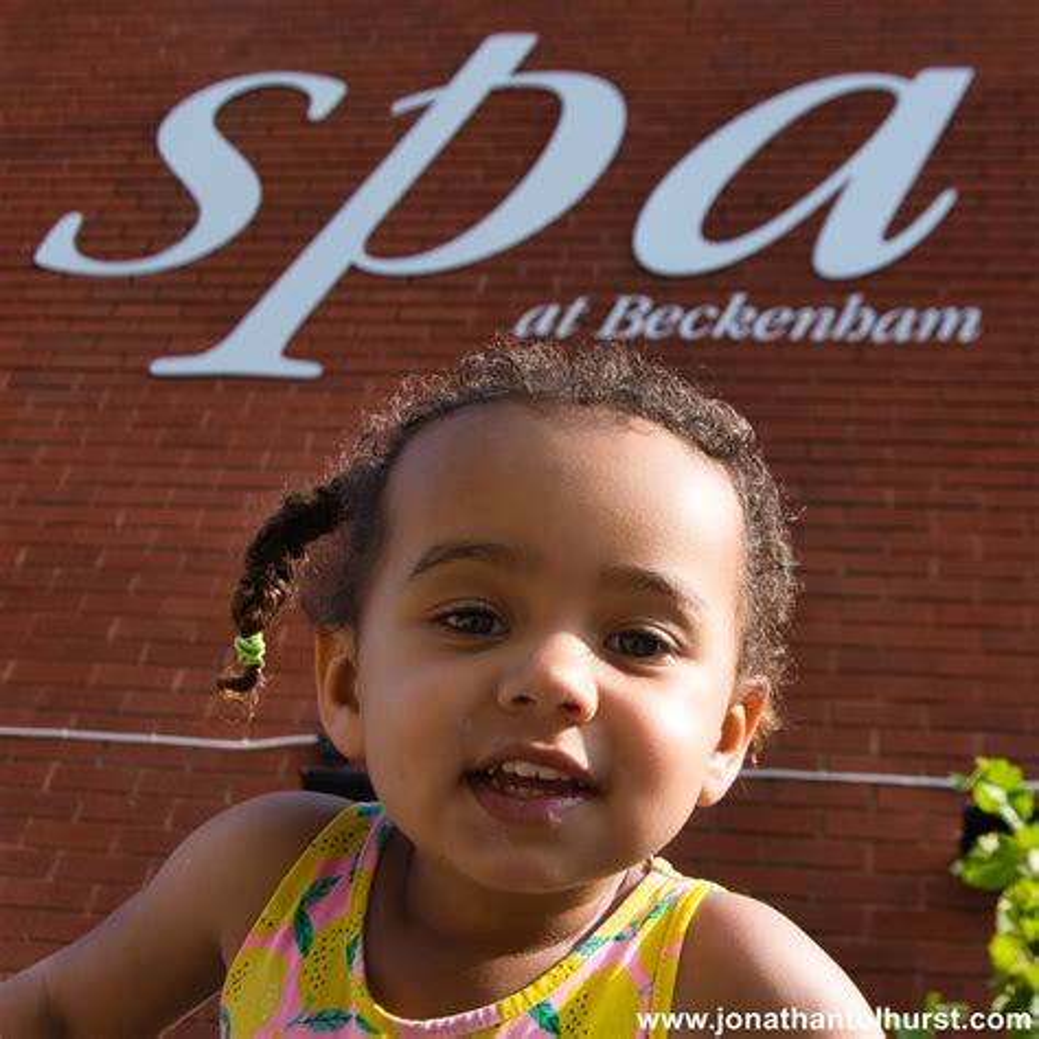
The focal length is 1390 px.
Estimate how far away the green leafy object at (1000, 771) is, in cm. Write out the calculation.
Opposite edges: (974, 767), (1026, 781)
Real span ≈ 9.1 cm
Apparent span = √((1026 - 974)² + (781 - 767)²) = 54 px
Depth = focal length · real span / apparent span = 1390 · 9.1 / 54 = 234.2 cm
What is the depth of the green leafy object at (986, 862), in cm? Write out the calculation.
Opposite edges: (955, 866), (1018, 866)
Real span ≈ 10.3 cm
Apparent span = 1018 - 955 = 63 px
Depth = focal length · real span / apparent span = 1390 · 10.3 / 63 = 227.3 cm
